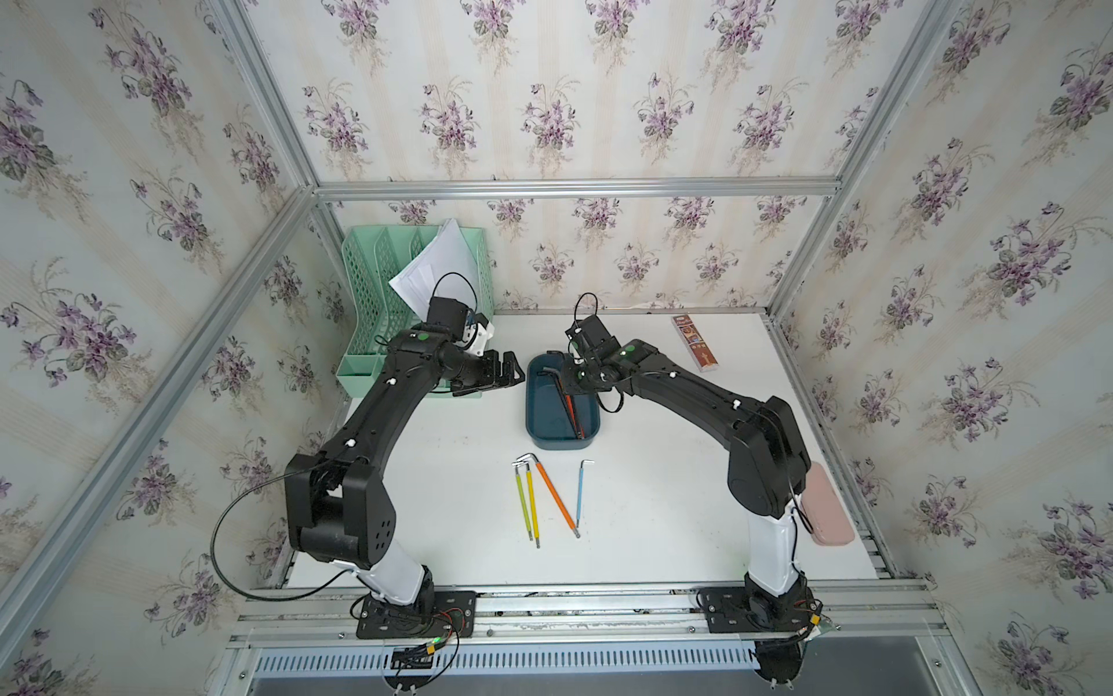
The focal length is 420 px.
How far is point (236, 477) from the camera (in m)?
0.760
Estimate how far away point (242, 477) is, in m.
0.771
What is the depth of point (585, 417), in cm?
99.1
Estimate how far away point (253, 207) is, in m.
0.808
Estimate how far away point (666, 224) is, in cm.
107.3
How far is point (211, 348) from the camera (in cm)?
65.6
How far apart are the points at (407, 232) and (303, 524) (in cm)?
77.1
